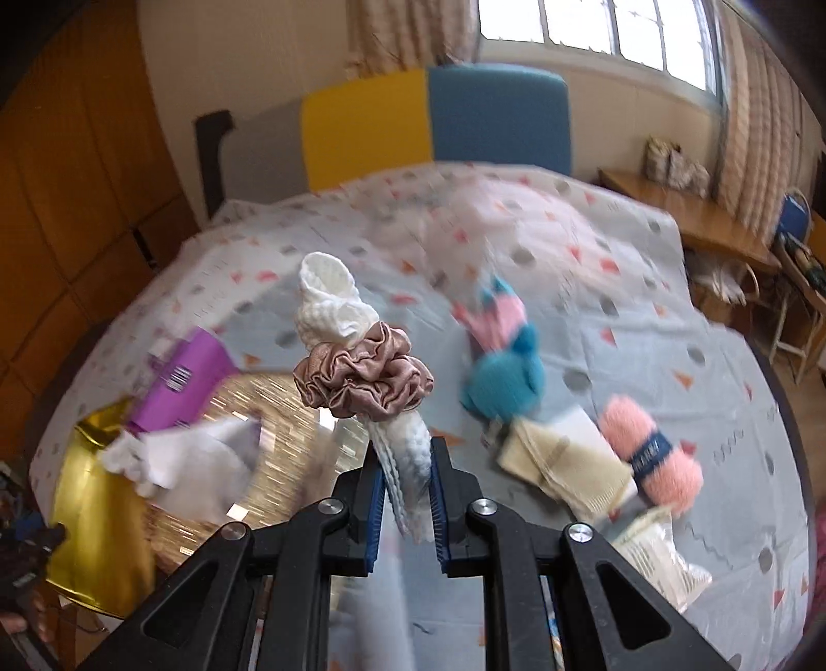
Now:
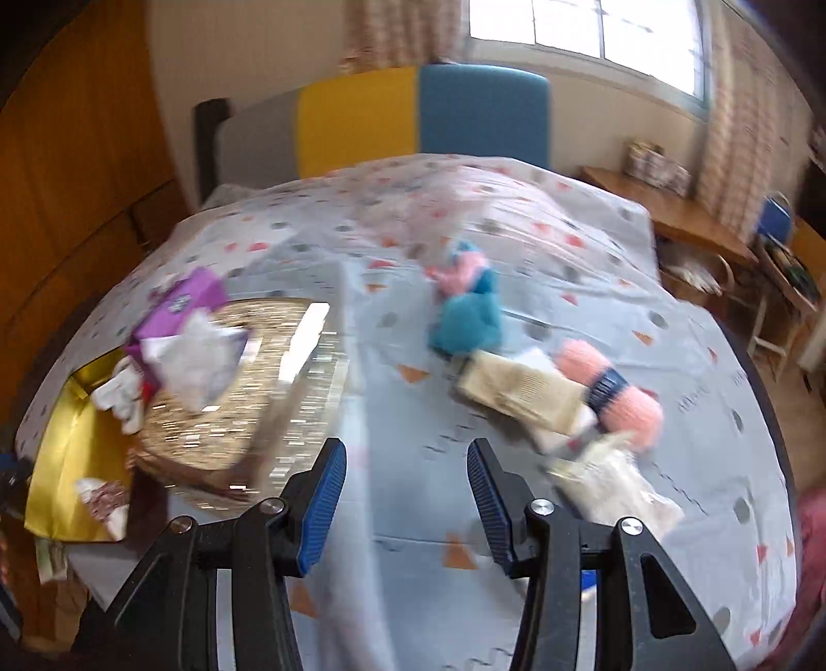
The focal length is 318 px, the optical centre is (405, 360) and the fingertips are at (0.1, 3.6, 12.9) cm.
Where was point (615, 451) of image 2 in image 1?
[655, 525]
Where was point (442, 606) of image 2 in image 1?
out of view
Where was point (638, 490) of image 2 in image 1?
[673, 567]
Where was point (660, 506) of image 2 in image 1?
[692, 578]
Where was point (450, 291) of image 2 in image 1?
[485, 345]
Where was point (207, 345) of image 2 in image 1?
[214, 451]
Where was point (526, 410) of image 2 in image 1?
[573, 497]
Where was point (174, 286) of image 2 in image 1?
[175, 350]
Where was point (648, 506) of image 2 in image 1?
[681, 580]
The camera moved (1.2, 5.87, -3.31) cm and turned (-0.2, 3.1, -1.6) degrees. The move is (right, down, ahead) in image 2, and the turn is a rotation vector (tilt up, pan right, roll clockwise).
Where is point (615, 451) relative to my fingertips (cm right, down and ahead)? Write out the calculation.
In image 1: (655, 525)
Lens distortion: too large to triangulate
Estimated depth ≈ 20.1 cm
Right of the camera ≈ 16.3 cm
Down from the camera ≈ 7.1 cm
Offset = (right, down, depth) − fingertips = (16.3, 7.1, 20.1) − (0.1, 3.6, 12.9) = (16.2, 3.5, 7.2) cm
Would closing now pinch that exact spot? no
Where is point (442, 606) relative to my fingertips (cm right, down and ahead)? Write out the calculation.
In image 1: out of view, so can't triangulate
Estimated depth ≈ 16.8 cm
Right of the camera ≈ 2.5 cm
Down from the camera ≈ 16.8 cm
Offset = (right, down, depth) − fingertips = (2.5, 16.8, 16.8) − (0.1, 3.6, 12.9) = (2.4, 13.2, 3.9) cm
Would closing now pinch that exact spot? no
